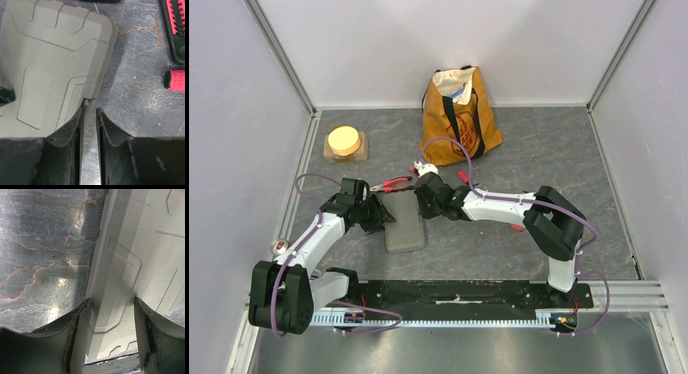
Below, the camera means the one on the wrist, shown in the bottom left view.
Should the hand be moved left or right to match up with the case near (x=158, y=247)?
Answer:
right
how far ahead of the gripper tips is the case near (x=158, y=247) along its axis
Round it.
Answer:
0.02 metres
